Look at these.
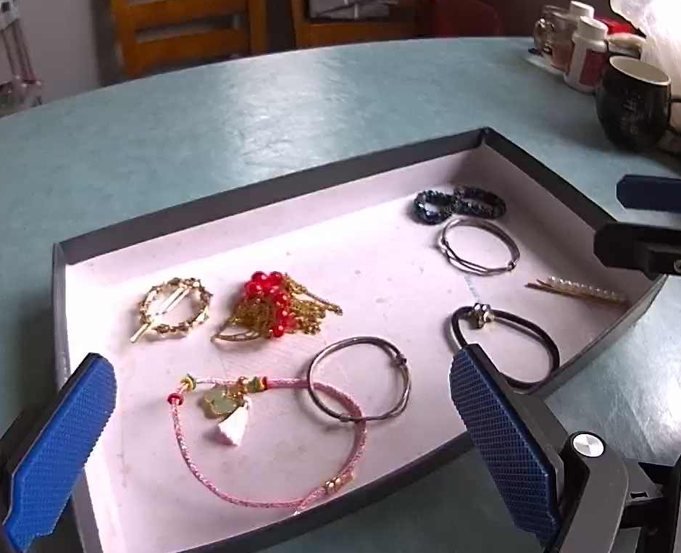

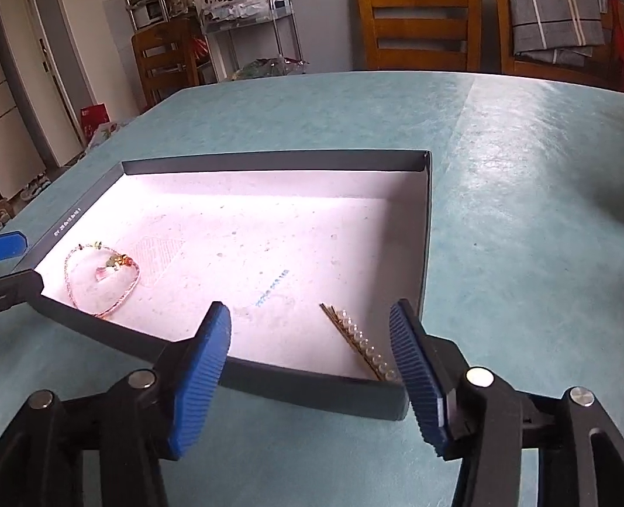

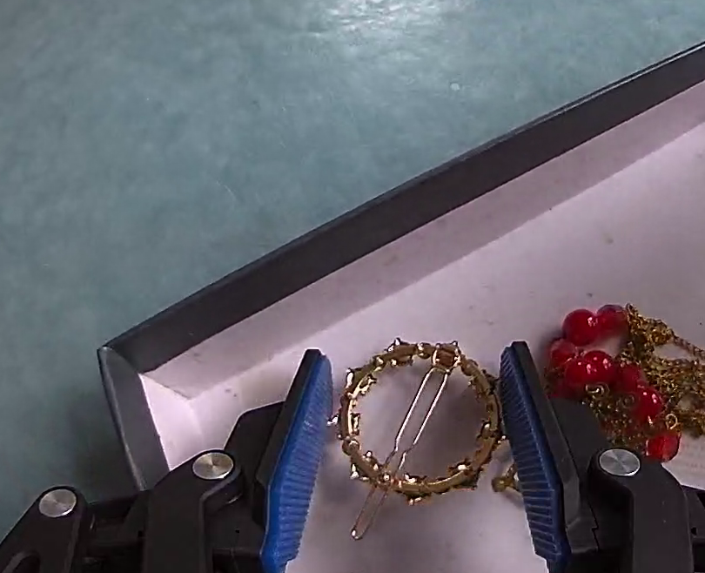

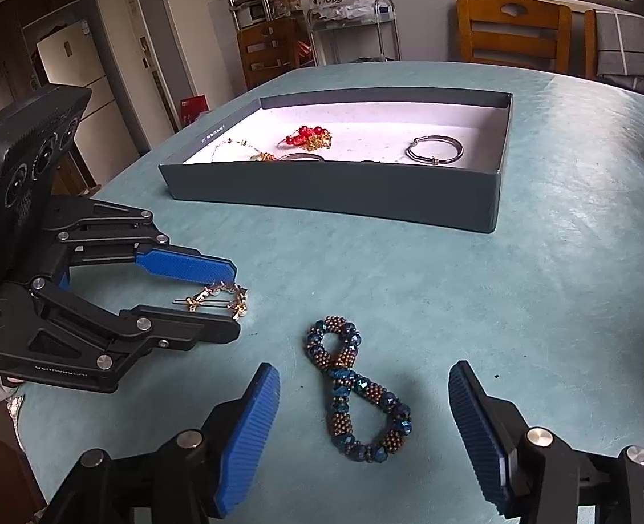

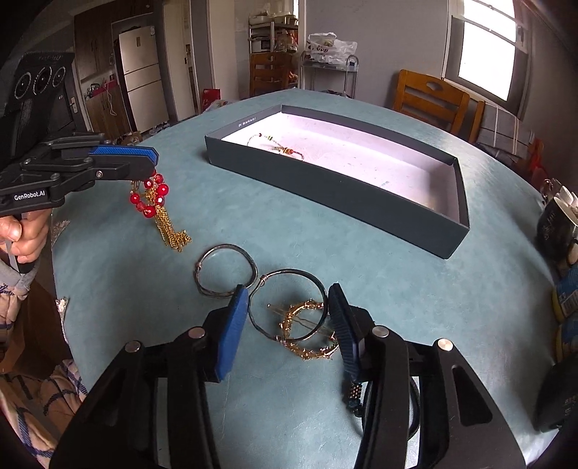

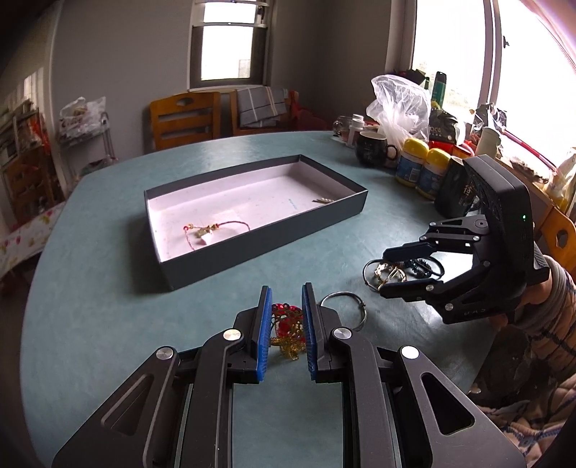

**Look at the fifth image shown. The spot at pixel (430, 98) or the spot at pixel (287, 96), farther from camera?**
The spot at pixel (430, 98).

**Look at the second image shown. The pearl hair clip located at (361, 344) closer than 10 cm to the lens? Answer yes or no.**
No.

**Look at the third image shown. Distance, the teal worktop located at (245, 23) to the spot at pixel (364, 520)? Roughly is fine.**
Approximately 19 cm.

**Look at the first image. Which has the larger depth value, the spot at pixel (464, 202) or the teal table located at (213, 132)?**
The teal table located at (213, 132).

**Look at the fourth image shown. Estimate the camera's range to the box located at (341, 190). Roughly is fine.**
Approximately 22 cm.

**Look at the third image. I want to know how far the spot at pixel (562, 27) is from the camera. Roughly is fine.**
Approximately 18 cm.

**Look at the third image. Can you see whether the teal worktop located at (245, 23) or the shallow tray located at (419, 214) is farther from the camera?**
The teal worktop.

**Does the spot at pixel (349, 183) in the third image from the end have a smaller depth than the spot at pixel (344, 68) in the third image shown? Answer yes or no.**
No.

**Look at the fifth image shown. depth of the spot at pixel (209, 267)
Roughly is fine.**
Approximately 16 cm.

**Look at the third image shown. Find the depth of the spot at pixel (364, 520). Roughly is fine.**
Approximately 12 cm.

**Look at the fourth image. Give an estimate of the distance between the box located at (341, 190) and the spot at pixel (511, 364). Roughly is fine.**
Approximately 15 cm.

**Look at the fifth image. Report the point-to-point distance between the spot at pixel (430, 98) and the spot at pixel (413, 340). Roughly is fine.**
Approximately 129 cm.

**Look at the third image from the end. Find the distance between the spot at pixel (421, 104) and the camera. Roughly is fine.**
Approximately 31 cm.

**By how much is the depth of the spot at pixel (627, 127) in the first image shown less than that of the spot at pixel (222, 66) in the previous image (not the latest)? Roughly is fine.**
143 cm.

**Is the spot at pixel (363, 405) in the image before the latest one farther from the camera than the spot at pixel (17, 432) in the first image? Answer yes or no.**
Yes.

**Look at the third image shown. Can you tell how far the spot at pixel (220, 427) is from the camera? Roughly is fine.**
Approximately 13 cm.

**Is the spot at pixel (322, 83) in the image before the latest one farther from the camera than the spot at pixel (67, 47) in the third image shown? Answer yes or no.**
Yes.

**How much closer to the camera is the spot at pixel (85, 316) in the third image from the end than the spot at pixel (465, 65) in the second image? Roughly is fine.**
83 cm.

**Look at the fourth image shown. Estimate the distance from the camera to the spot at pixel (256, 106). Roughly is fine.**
Approximately 40 cm.

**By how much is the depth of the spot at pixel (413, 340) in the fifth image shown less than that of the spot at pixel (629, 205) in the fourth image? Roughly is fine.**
6 cm.

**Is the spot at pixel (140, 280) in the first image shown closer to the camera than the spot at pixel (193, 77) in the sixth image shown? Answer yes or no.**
Yes.

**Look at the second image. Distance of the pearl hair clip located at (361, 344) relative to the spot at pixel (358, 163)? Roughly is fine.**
Approximately 13 cm.

